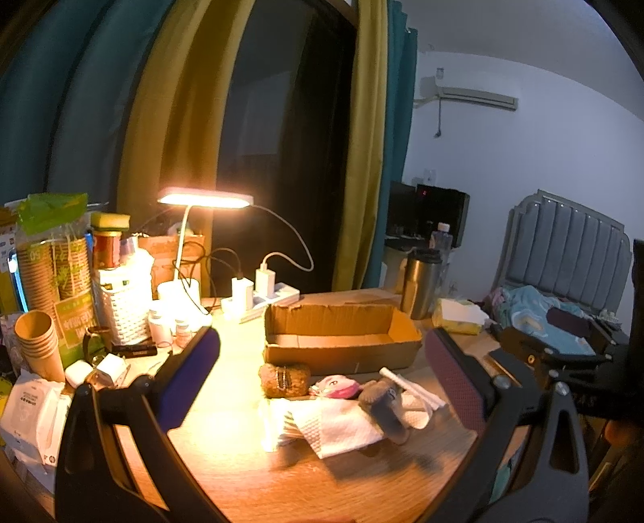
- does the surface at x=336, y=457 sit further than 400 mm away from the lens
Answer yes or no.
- No.
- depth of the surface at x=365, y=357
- 361 mm.
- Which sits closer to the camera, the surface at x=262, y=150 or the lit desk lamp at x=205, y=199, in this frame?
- The lit desk lamp at x=205, y=199.
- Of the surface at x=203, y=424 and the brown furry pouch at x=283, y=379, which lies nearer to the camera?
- The surface at x=203, y=424.
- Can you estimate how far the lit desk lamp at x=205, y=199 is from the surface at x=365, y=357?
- 338 mm.
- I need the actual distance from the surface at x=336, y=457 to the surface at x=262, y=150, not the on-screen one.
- 1055 mm.
